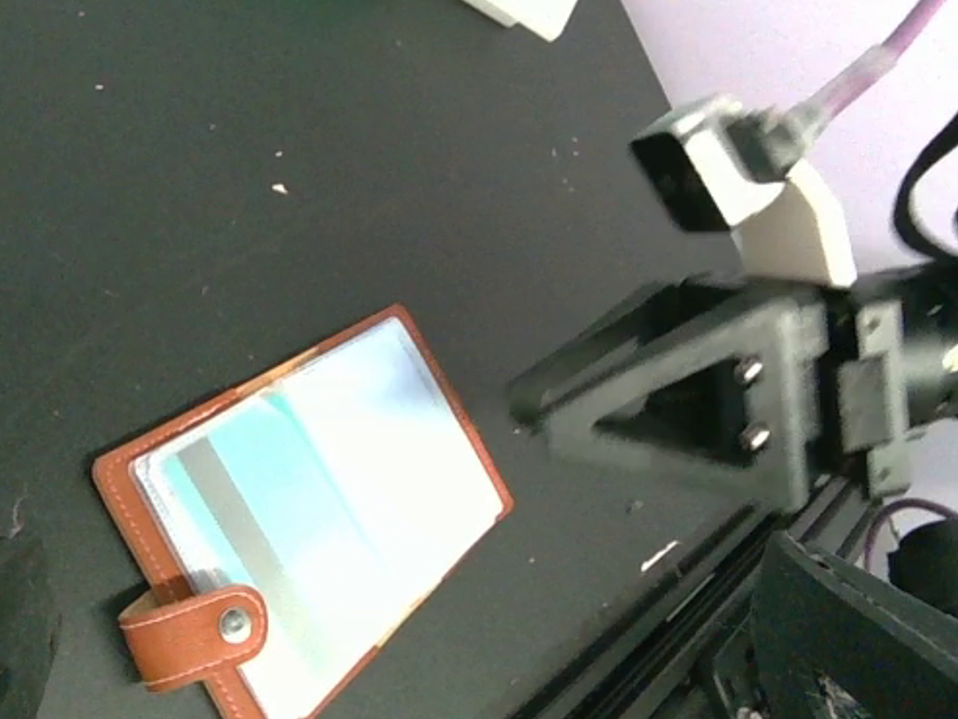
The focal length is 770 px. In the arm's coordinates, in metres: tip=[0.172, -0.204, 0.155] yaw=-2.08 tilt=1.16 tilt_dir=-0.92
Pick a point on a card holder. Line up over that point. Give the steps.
Card holder: pixel (187, 636)
Spot straight below the gripper: (7, 674)
Offset right in the image ≈ 0.039 m
Offset up in the image ≈ 0.012 m
Image right, in the arm's axes = (cos(yaw), sin(yaw)) = (cos(-2.08), sin(-2.08)) = (-0.487, -0.873)
Image up, in the arm's axes = (-sin(yaw), cos(yaw)) = (0.873, -0.487)
Move = offset right · image right + offset up · image up = 0.039 · (-0.487, -0.873) + 0.012 · (0.873, -0.487) = (-0.009, -0.040) m
Target = tip + move = (0.172, -0.204) + (-0.009, -0.040) = (0.163, -0.244) m
Distance to move = √((-0.009)² + (-0.040)²) = 0.041 m
Lined up to begin with (within 0.02 m)? 0.041 ≥ 0.02, so no
